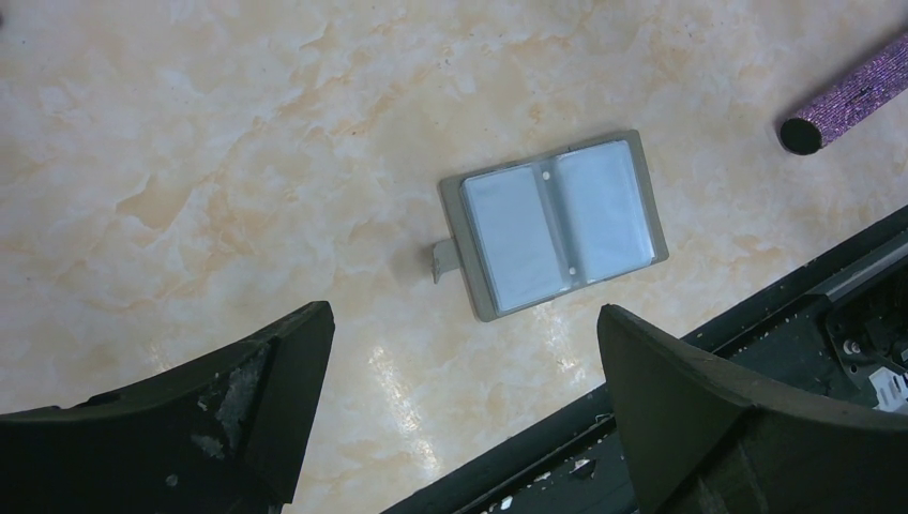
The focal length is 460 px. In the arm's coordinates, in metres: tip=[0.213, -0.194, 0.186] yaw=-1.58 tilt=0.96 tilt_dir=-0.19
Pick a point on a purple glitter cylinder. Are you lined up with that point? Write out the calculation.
Purple glitter cylinder: pixel (875, 82)
Where the gripper would land if it went straight down: (399, 302)
Gap right in the picture ≈ 0.385 m
Gap up in the picture ≈ 0.181 m
Picture right, in the arm's axes = (cos(yaw), sin(yaw)) = (cos(-1.58), sin(-1.58)) = (-0.009, -1.000)
Picture up, in the arm's axes = (-sin(yaw), cos(yaw)) = (1.000, -0.009)
Move = gap right * picture right + gap up * picture up = 0.385 * (-0.009, -1.000) + 0.181 * (1.000, -0.009) = (0.178, -0.387) m
New position = tip + move = (0.213, -0.194) + (0.178, -0.387) = (0.391, -0.581) m
Length of the move = sqrt(0.178^2 + (-0.387)^2) = 0.426 m
Lined up (within 0.02 m)? 0.426 >= 0.02, so no
